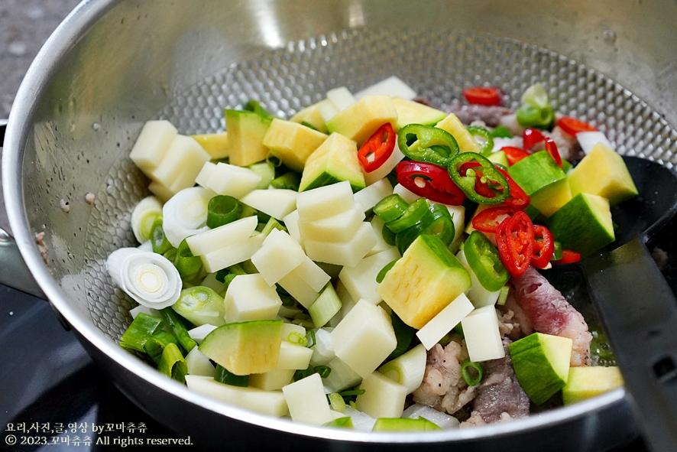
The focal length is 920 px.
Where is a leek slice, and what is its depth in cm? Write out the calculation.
Location: (145, 277)
Edges: (108, 256), (178, 296)
Apparent span = √((178 − 108)² + (296 − 256)²) = 81 px
Real span ≈ 2.4 cm
Distance from the camera = focal length × real span / apparent span = 920 × 2.4 / 81 = 27.3 cm
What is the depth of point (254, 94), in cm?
34.4
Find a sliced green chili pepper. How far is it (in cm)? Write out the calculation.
Location: (427, 144)
Edges: (397, 136), (458, 152)
Apparent span = √((458 − 397)² + (152 − 136)²) = 63 px
Real span ≈ 1.9 cm
Distance from the camera = focal length × real span / apparent span = 920 × 1.9 / 63 = 27.7 cm
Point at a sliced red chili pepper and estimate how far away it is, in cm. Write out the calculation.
Location: (429, 182)
Edges: (397, 166), (464, 199)
Apparent span = √((464 − 397)² + (199 − 166)²) = 75 px
Real span ≈ 2.3 cm
Distance from the camera = focal length × real span / apparent span = 920 × 2.3 / 75 = 28.2 cm
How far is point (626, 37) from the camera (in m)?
0.32
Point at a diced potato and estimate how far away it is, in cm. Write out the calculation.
Location: (364, 338)
Edges: (357, 372), (371, 303)
Apparent span = √((371 − 357)² + (372 − 303)²) = 70 px
Real span ≈ 2.0 cm
Distance from the camera = focal length × real span / apparent span = 920 × 2.0 / 70 = 26.3 cm
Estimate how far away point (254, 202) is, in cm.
29.1
